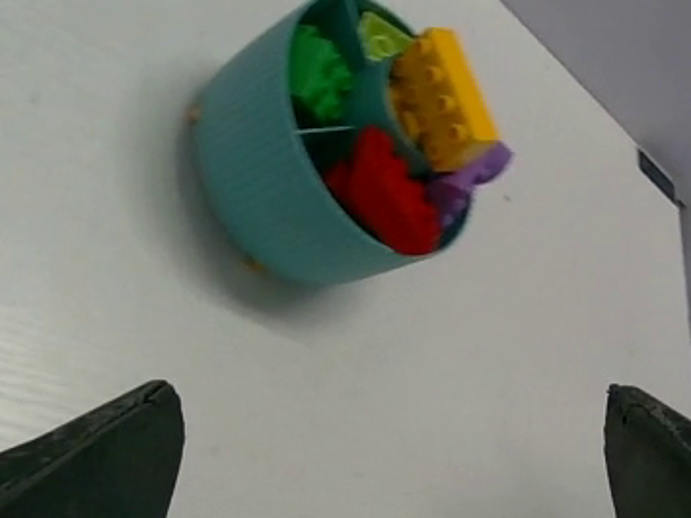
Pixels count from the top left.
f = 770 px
Prompt: What's your best estimate of how long the orange-yellow brick is? Tell me briefly.
Response: About 0.063 m.

Prompt: Checking: how far is the orange-yellow brick from my camera right now? Tell me briefly.
Response: That's 0.373 m.

Prompt: Looking at the orange-yellow brick, how wide is it? Tell me briefly.
Response: roughly 0.040 m

Prompt: Could you estimate how far the round teal bowl seen at column 257, row 160 is from the camera? Tell me briefly.
Response: 0.366 m.

